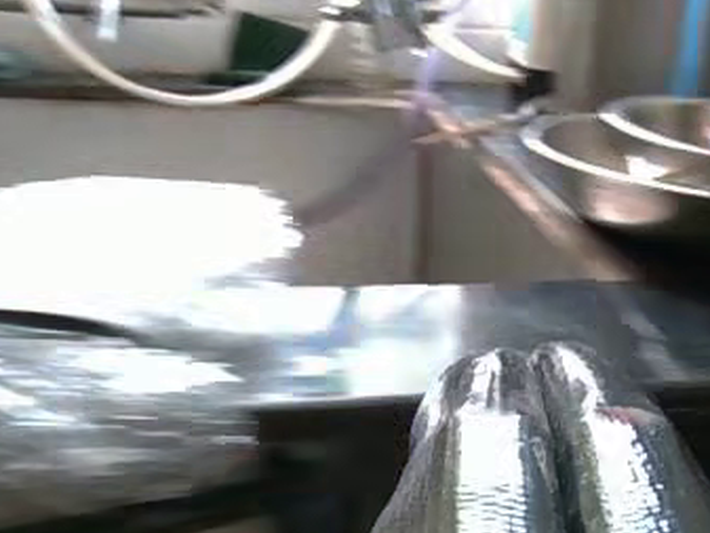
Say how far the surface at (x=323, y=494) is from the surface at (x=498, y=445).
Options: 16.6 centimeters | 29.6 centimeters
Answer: 16.6 centimeters
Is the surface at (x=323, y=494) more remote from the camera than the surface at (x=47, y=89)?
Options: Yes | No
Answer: No
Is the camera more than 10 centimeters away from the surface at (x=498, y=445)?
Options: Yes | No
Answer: No
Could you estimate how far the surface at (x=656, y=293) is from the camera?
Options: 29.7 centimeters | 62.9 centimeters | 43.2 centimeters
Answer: 29.7 centimeters
